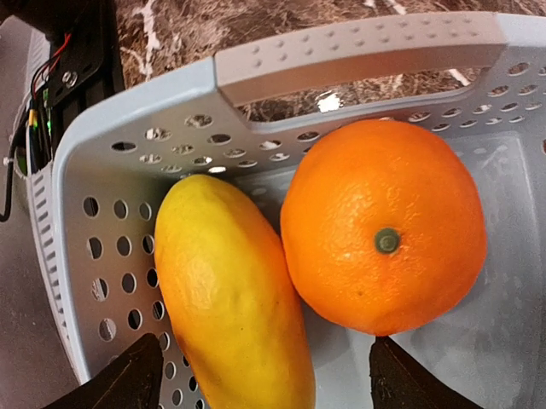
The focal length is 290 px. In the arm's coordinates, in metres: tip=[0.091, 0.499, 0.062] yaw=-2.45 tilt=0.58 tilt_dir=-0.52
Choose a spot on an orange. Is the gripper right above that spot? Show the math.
Orange: pixel (384, 229)
Where the gripper would land: (266, 353)
Offset right in the picture ≈ 0.037 m
Offset up in the picture ≈ 0.043 m
Picture right, in the arm's axes = (cos(yaw), sin(yaw)) = (cos(-2.45), sin(-2.45)) = (-0.770, -0.638)
Picture up, in the arm's axes = (-sin(yaw), cos(yaw)) = (0.638, -0.770)
Move = offset right × picture right + offset up × picture up = 0.037 × (-0.770, -0.638) + 0.043 × (0.638, -0.770) = (-0.001, -0.057) m
New position = tip + move = (0.091, 0.499) + (-0.001, -0.057) = (0.090, 0.442) m
Distance to move = √((-0.001)² + (-0.057)²) = 0.057 m
Lined up (within 0.02 m)? 0.057 ≥ 0.02, so no
